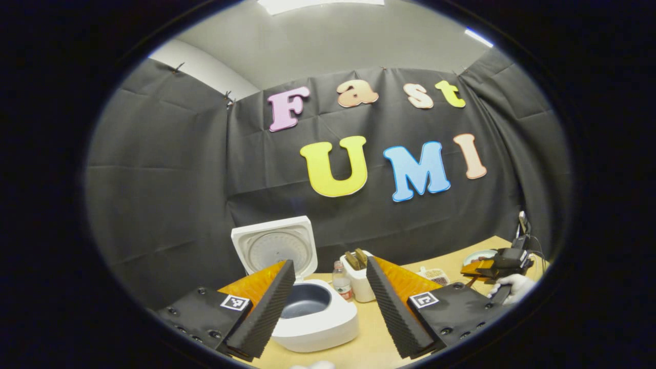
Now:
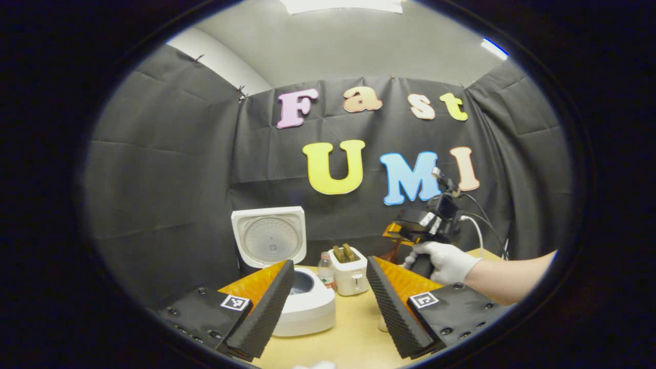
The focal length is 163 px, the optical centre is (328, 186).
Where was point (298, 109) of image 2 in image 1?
[290, 110]
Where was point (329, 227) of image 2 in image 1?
[338, 231]
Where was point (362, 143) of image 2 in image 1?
[362, 139]
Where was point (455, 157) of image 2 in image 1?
[459, 145]
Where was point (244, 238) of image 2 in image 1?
[249, 256]
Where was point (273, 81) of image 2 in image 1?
[261, 83]
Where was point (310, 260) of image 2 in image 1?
[323, 270]
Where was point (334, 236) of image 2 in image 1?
[344, 239]
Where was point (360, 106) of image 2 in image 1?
[356, 100]
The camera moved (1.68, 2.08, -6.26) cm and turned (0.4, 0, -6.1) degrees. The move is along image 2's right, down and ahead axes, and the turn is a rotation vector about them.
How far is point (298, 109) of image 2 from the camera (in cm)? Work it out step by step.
Match in image 1: (290, 110)
Lens distortion: too large to triangulate
Depth ≈ 100.4 cm
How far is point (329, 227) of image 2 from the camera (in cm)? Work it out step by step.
Match in image 1: (338, 231)
Lens distortion: too large to triangulate
Depth ≈ 89.5 cm
